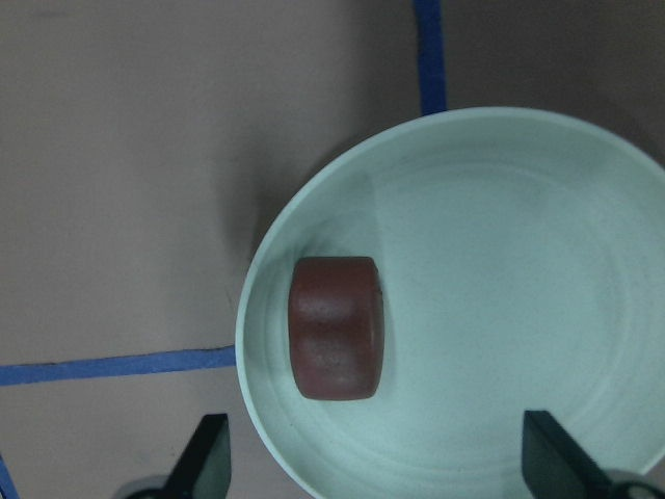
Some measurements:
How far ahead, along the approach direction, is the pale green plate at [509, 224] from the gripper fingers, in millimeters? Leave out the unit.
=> 50
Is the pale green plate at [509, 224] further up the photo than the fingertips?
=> yes
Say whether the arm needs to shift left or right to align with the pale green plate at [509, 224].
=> right
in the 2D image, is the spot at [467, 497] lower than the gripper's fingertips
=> yes
